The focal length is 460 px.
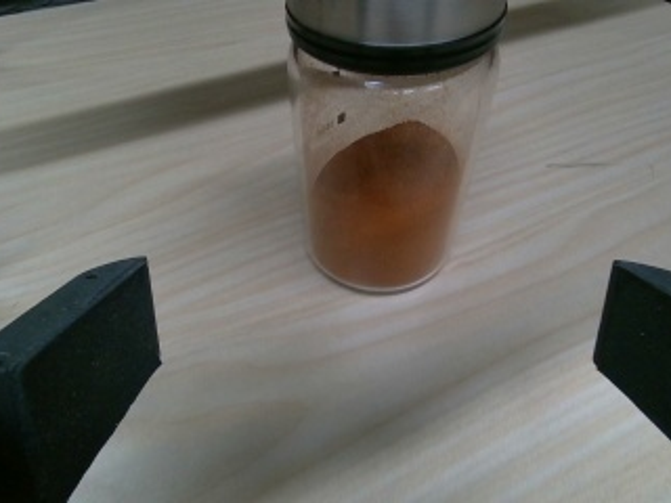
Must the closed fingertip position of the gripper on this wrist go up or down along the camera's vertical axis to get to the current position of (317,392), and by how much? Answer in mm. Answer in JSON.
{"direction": "down", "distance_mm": 37}

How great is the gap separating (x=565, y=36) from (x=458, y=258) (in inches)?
8.60

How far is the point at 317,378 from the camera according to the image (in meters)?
0.146

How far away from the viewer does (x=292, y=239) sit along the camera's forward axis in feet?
0.602

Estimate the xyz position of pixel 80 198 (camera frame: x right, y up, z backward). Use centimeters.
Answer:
(-11.1, 2.3, -19.6)

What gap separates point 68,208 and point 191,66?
4.85 inches

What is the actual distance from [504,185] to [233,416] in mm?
150

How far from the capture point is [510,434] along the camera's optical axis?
136mm

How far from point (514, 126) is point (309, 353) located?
0.162 metres

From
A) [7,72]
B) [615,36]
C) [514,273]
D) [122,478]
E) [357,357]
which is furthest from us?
[615,36]

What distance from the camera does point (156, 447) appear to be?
0.432 feet

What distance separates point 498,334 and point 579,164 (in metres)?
0.109

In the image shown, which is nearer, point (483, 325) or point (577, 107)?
point (483, 325)

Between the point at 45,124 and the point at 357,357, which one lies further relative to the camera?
the point at 45,124

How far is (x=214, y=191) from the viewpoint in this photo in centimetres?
20.1

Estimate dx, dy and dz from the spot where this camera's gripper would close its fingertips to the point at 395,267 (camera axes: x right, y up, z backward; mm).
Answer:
(12, 2, -47)

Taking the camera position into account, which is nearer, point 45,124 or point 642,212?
point 642,212

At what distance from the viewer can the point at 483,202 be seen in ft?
0.652

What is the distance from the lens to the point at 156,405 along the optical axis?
0.458ft

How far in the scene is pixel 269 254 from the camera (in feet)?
0.586

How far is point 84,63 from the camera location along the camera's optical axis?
269 mm

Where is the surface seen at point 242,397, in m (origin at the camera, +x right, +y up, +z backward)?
(-0.029, -0.046, -0.142)

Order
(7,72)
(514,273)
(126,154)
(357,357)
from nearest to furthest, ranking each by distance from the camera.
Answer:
1. (357,357)
2. (514,273)
3. (126,154)
4. (7,72)

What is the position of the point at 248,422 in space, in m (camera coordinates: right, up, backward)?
(-0.026, -0.052, -0.137)

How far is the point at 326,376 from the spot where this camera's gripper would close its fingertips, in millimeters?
48

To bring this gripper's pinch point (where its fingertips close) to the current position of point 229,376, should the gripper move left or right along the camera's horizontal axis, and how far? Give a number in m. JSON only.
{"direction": "left", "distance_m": 0.043}

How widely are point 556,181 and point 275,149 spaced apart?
5.19 inches
